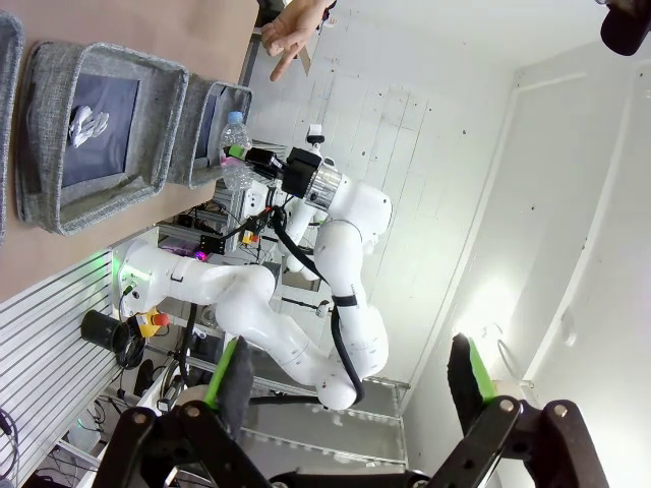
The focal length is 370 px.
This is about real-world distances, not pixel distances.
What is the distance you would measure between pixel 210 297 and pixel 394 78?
10.498ft

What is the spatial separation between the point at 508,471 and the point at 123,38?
2.700 metres

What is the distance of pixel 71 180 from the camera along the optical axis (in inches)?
16.49

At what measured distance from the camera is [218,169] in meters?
0.910

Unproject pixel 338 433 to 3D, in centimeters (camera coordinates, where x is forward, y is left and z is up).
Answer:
(353.5, -9.2, -192.4)

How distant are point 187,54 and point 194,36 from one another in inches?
1.74

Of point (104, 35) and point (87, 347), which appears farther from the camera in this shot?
point (87, 347)

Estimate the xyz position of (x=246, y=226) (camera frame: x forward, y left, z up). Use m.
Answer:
(2.041, 0.466, 0.133)

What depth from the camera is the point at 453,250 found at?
3793 mm

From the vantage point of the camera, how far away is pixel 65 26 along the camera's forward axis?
301mm

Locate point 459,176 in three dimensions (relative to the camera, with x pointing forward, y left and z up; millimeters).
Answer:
(3570, -1329, 753)

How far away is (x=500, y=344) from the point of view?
8.148 ft

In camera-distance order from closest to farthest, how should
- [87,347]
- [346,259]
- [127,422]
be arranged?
[127,422] → [346,259] → [87,347]

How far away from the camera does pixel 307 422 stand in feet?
11.671

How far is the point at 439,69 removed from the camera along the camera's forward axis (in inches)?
128.65

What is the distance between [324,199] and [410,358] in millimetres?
3891

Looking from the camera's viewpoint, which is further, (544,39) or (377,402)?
(377,402)

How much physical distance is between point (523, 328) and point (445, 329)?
4.963ft

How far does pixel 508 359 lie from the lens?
2328 millimetres

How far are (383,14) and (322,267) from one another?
338.5 cm

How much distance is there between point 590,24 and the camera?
1810 millimetres

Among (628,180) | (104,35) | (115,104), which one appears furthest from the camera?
(628,180)

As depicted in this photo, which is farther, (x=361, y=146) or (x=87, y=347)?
(x=361, y=146)
